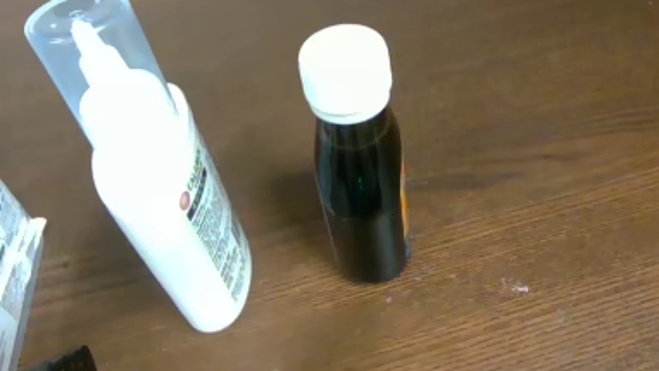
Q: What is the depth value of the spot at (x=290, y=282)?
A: 10.2 inches
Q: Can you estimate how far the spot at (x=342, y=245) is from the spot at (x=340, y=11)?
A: 9.0 inches
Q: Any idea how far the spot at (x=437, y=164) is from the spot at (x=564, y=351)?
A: 4.5 inches
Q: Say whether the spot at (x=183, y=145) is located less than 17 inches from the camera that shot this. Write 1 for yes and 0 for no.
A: 1
